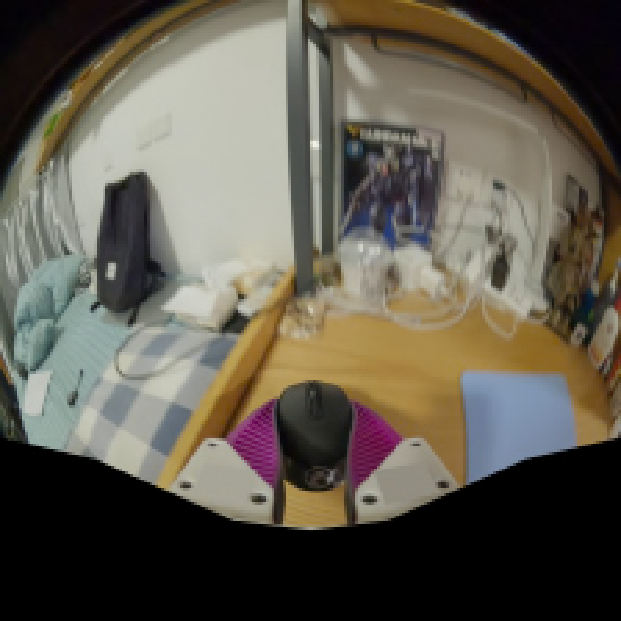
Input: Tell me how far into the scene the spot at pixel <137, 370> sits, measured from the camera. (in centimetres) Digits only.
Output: 34.5
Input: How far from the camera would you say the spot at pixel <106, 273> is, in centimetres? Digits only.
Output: 68.1
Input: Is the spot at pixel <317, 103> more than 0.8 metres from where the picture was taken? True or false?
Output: false
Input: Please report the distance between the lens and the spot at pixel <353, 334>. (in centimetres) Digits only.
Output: 35.7
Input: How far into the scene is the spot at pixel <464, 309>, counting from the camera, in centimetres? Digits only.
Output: 35.3
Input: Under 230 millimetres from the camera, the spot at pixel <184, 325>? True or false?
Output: false
